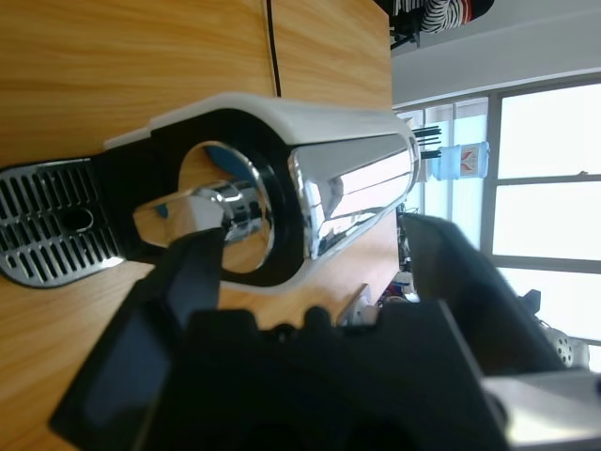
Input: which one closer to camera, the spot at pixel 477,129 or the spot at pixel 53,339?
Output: spot at pixel 53,339
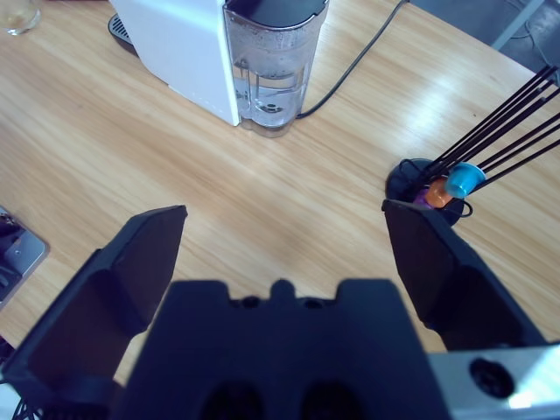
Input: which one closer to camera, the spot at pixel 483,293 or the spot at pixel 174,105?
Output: spot at pixel 483,293
